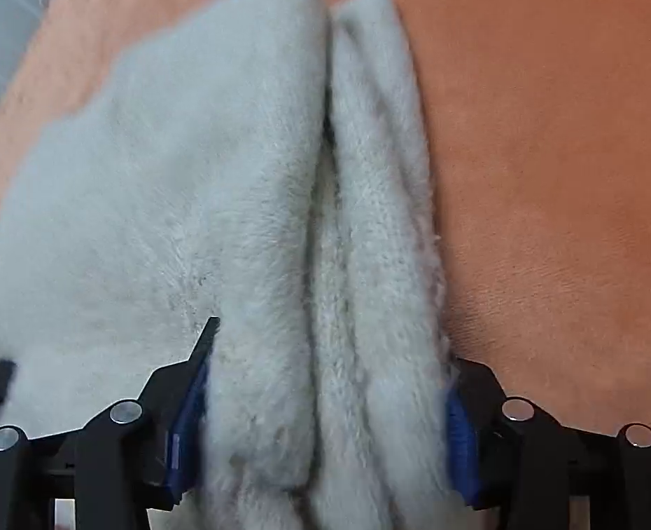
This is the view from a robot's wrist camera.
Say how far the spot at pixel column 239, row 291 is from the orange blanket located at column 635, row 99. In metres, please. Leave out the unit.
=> 0.146
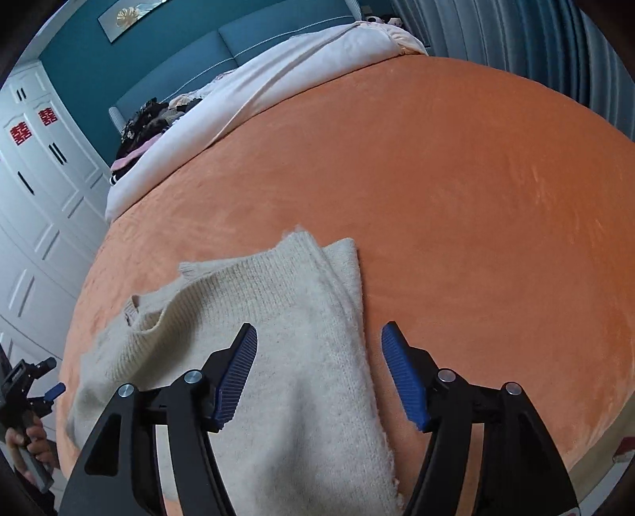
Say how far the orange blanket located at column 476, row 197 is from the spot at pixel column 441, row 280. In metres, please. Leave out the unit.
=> 0.118
